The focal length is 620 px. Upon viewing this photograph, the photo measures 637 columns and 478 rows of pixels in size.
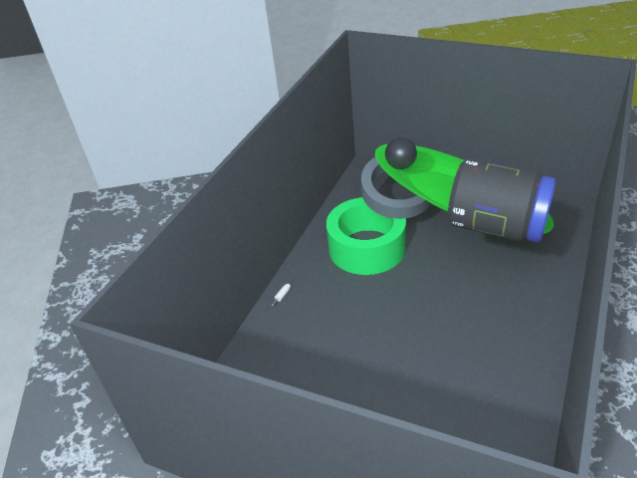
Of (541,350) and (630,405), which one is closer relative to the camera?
(630,405)

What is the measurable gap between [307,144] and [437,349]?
0.330 meters

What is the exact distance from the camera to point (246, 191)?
72.5 cm

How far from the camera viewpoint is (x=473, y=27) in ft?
7.194

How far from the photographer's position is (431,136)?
0.960 meters

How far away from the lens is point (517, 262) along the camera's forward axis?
32.30 inches

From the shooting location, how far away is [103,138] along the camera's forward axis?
2139mm

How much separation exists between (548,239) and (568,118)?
0.172 metres

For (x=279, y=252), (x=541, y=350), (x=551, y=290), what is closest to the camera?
(x=541, y=350)

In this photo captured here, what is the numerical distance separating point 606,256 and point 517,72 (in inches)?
16.03

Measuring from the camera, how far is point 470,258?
32.86 inches

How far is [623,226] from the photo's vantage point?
858 mm

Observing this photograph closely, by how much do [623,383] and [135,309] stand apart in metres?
0.521

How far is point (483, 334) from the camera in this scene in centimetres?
73.5

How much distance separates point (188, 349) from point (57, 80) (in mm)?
1599

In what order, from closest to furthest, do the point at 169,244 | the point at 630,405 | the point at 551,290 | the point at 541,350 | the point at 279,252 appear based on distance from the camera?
the point at 169,244
the point at 630,405
the point at 541,350
the point at 551,290
the point at 279,252

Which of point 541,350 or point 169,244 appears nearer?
point 169,244

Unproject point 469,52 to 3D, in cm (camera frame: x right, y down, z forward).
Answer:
(20.9, -25.9, 84.7)

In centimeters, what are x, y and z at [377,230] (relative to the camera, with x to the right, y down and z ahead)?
(8.6, -1.2, 89.3)

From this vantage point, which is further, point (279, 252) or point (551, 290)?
point (279, 252)

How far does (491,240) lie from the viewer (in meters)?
0.858

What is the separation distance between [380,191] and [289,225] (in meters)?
0.185

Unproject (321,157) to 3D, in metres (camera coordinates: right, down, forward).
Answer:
(0.005, -0.120, 0.914)
